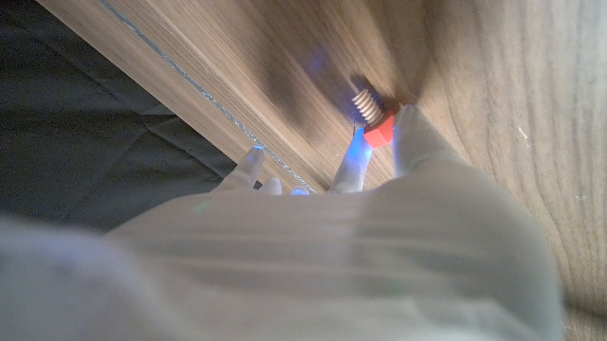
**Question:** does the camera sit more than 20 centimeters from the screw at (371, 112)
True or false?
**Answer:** False.

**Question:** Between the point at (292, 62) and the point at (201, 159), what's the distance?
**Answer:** ~45.3 centimeters

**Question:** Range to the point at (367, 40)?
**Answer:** The camera is 11.6 centimeters from the point at (367, 40).

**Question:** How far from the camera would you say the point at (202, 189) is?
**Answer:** It's 53.8 centimeters away.

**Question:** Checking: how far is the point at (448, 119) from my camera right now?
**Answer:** The point at (448, 119) sits about 12.8 centimeters away.

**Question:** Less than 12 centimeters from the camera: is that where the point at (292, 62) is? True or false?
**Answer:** False.

